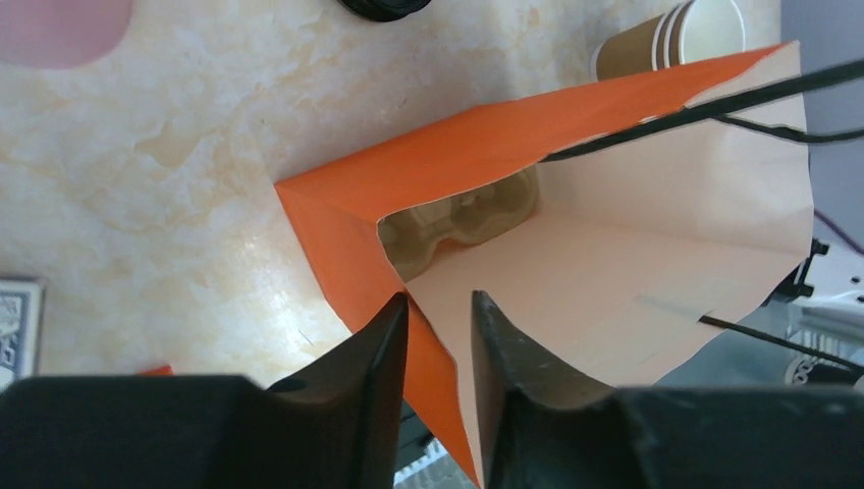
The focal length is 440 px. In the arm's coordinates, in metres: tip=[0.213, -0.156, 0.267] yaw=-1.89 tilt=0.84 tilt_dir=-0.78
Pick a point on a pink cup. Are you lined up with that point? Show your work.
Pink cup: pixel (58, 33)
Going straight down, the gripper lands at: (306, 231)
Offset right in the image ≈ -0.152 m
Offset up in the image ≈ 0.134 m
Image right, in the arm's axes = (cos(yaw), sin(yaw)) = (cos(-1.89), sin(-1.89)) = (-0.314, -0.949)
Image up, in the arm's axes = (-sin(yaw), cos(yaw)) = (0.949, -0.314)
Move = offset right * image right + offset up * image up = -0.152 * (-0.314, -0.949) + 0.134 * (0.949, -0.314) = (0.175, 0.102) m
New position = tip + move = (0.213, -0.156) + (0.175, 0.102) = (0.388, -0.054) m
Length of the move = sqrt(0.175^2 + 0.102^2) = 0.203 m
Lined up (within 0.02 m)? 0.203 >= 0.02, so no
